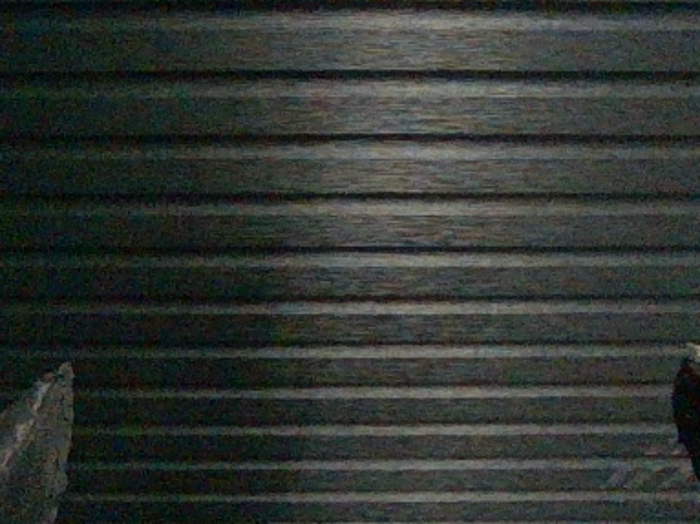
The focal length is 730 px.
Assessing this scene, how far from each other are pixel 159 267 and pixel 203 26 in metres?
0.098

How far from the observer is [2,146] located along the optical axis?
252 millimetres

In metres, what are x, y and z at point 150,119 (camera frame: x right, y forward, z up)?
(-0.070, 0.250, 0.050)

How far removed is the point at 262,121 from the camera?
25.2cm

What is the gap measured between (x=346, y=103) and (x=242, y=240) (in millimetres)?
68

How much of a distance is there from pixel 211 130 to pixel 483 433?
18.7 cm

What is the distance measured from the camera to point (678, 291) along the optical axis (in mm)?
304

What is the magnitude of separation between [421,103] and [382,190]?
36 mm

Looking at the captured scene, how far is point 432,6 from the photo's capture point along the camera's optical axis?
239 mm

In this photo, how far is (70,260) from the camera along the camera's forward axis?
0.916 ft

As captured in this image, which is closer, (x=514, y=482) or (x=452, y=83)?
(x=452, y=83)

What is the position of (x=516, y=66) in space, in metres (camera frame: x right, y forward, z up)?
(0.056, 0.248, 0.066)

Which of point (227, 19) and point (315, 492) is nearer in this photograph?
point (227, 19)

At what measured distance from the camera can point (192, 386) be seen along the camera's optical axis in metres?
0.320

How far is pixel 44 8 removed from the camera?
22.7cm

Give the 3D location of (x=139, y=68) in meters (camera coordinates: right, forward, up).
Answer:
(-0.071, 0.239, 0.065)

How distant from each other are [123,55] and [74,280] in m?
0.096

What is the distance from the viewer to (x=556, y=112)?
10.21 inches

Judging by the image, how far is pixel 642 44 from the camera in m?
0.247

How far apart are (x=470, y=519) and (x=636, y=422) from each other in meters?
0.094
